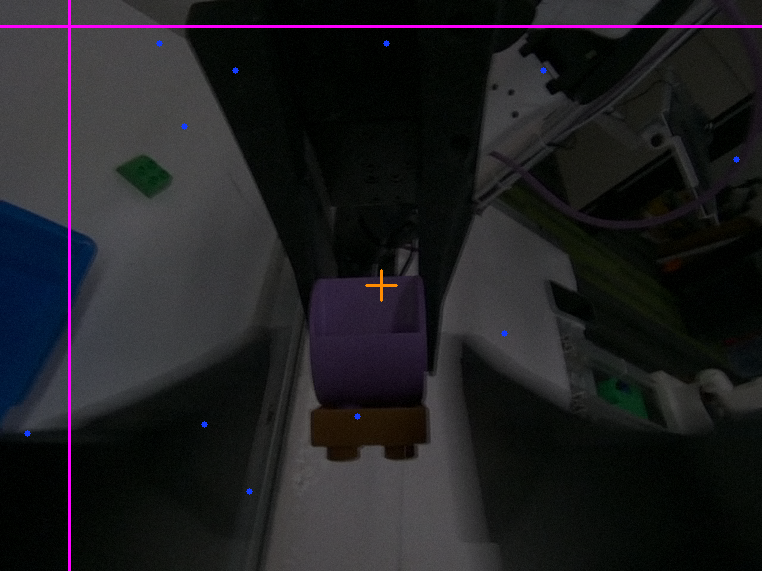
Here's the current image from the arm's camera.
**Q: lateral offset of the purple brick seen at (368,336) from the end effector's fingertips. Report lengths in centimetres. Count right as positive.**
+0.3

